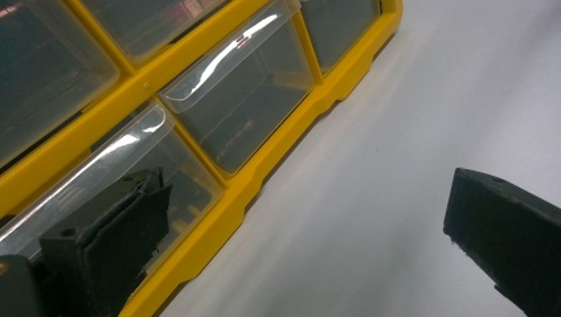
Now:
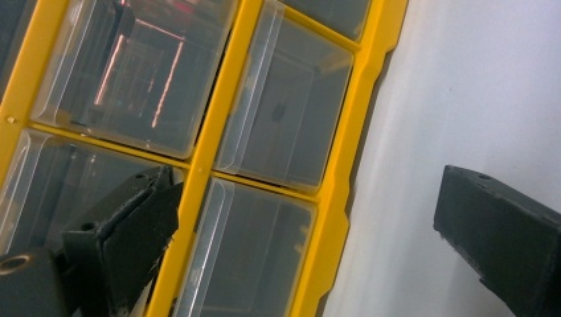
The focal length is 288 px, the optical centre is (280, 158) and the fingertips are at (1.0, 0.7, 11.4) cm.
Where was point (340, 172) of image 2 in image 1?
[260, 170]
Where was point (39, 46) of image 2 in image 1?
out of view
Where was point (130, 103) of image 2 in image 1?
out of view
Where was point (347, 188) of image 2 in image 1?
[258, 187]
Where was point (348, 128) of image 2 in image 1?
[283, 139]
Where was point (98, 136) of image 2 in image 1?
out of view
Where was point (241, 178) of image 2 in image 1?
[178, 123]
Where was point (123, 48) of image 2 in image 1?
out of view
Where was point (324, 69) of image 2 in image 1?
[278, 81]
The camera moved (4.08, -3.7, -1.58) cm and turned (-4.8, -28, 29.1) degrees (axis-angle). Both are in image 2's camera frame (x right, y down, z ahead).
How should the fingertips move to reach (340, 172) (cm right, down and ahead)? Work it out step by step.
Same point in image 1: (260, 170)
Lens distortion: small
Corrected for the turn = (260, 170) rotated by (4.8, 28, -29.1) degrees = (405, 117)
Shift in x = 405 - 340 = 65 px
Pixels from centre = 405 - 280 = 125 px
Depth = (focal length · move right - pixels from centre · move ahead) / shift = (288 · 4.08 - 125 · (-1.58)) / 65 = (1175.04 - (-197.5)) / 65 = 1372.54 / 65 = 21.1 cm
Right of the camera = (x - centre x) · depth / focal length = (340 - 280) · 21.1 / 288 = 4.4 cm
Down from the camera = (y - centre y) · depth / focal length = (172 - 158) · 21.1 / 288 = 1.0 cm
From the fingertips = (right, down, depth) - fingertips = (4.4, 1.0, 21.1) - (1.0, 0.7, 11.4) = (3.4, 0.3, 9.7) cm
Between the fingers? no
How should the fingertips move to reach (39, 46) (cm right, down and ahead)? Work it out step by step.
Same point in image 1: out of view, so can't triangulate
Estimated depth ≈ 14.1 cm
Right of the camera = (x - centre x) · depth / focal length = (39 - 280) · 14.1 / 288 = -11.8 cm
Down from the camera = (y - centre y) · depth / focal length = (46 - 158) · 14.1 / 288 = -5.5 cm
From the fingertips = (right, down, depth) - fingertips = (-11.8, -5.5, 14.1) - (1.0, 0.7, 11.4) = (-12.8, -6.2, 2.7) cm
Between the fingers? no
